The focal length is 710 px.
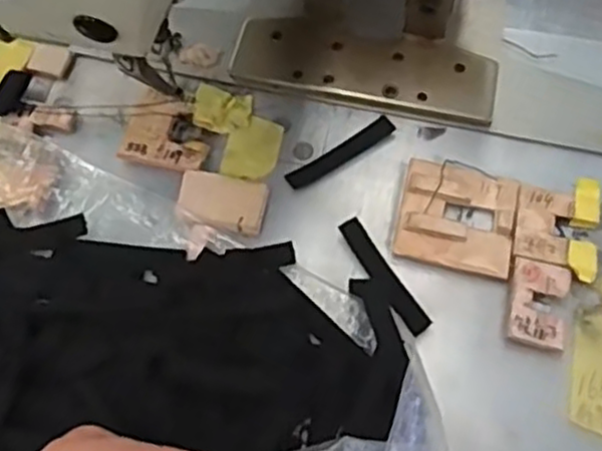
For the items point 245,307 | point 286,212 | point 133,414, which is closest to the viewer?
point 133,414

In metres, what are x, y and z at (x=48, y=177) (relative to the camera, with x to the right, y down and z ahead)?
(-0.110, -0.022, 0.319)

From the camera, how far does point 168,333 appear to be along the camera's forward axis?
0.894 ft

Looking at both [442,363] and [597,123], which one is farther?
[597,123]

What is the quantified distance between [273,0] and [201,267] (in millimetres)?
146

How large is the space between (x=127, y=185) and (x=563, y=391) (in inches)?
7.92

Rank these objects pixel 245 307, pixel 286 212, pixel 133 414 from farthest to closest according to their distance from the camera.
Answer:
pixel 286 212 → pixel 245 307 → pixel 133 414

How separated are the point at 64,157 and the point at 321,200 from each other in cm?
11.7

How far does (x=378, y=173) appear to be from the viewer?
0.317 metres

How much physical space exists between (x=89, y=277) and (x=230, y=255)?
0.184ft

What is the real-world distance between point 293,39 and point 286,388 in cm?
16.8

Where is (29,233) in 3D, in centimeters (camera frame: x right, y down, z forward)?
(-11.2, 0.2, 30.4)

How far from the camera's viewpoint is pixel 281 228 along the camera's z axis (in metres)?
0.308

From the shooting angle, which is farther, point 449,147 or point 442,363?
point 449,147

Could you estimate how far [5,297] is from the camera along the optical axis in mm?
285

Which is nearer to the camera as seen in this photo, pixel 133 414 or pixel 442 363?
pixel 133 414

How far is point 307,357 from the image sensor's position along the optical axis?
10.76 inches

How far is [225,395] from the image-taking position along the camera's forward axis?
261mm

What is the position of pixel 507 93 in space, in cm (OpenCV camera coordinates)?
(9.9, -6.3, 33.1)

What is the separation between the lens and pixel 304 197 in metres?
0.314

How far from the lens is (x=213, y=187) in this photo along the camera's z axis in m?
0.308

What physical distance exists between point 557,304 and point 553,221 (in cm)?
3.5

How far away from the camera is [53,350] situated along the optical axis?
0.272 m
